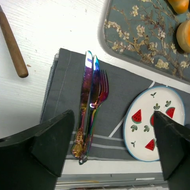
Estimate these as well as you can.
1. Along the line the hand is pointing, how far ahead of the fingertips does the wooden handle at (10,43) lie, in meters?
About 0.114 m along the axis.
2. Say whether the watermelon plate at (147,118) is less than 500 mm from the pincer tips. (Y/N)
Y
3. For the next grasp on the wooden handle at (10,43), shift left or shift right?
Left for the wooden handle at (10,43).
